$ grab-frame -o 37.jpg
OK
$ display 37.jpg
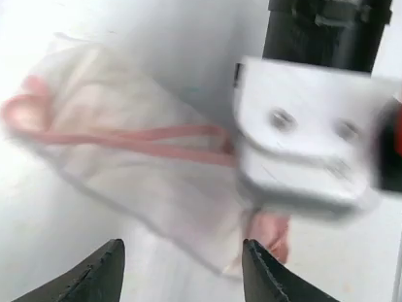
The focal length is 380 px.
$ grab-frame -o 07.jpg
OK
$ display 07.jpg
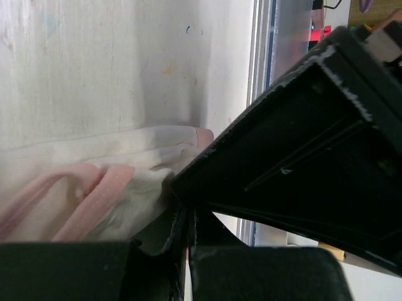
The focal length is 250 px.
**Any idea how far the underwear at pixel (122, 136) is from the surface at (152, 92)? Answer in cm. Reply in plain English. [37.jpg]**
The Euclidean distance from the underwear at pixel (122, 136) to the surface at (152, 92) measures 3.9 cm.

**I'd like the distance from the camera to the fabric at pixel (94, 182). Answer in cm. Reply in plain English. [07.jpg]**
Relative to the camera, the fabric at pixel (94, 182) sits at a depth of 8.8 cm.

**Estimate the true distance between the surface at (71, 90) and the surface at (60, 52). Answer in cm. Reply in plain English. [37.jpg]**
Straight-line distance, the surface at (71, 90) to the surface at (60, 52): 2.7 cm.

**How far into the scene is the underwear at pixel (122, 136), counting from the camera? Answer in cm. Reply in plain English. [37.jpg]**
From where the picture was taken, the underwear at pixel (122, 136) is about 25.8 cm away.

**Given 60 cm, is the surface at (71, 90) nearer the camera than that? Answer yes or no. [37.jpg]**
yes

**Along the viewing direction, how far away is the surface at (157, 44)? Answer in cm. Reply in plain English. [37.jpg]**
From the lens, the surface at (157, 44) is about 27.8 cm away.

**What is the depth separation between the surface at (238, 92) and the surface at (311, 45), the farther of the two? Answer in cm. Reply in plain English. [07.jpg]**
The additional distance from the camera to the surface at (311, 45), beyond the surface at (238, 92), is 48.2 cm.

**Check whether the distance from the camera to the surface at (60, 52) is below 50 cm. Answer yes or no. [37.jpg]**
yes

